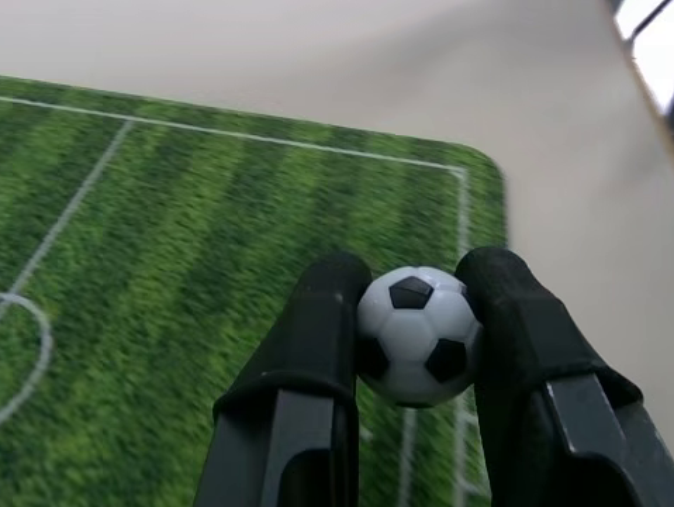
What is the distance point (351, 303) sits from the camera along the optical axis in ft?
0.263

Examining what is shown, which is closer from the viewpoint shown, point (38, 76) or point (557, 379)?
point (557, 379)

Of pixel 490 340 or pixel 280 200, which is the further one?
pixel 280 200

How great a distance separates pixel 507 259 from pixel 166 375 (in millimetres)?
89

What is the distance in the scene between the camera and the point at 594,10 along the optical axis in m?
0.266

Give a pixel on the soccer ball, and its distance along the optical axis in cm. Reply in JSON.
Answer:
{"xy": [417, 334], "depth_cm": 8.0}

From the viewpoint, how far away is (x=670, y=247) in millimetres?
165

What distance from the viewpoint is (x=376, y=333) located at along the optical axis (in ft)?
0.269

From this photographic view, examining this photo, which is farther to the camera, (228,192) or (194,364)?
(228,192)

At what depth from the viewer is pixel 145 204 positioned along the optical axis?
177 mm

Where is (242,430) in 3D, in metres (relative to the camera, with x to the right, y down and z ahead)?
(-0.010, 0.019, 0.061)

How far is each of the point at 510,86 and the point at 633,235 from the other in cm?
8.6

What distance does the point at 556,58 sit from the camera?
0.237m

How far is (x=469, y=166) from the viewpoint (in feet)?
0.612

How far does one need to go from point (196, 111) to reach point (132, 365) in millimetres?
104

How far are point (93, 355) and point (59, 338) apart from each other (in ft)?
0.036

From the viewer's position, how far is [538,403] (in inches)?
2.42

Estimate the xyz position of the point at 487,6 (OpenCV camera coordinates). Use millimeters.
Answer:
(74, -122, 267)
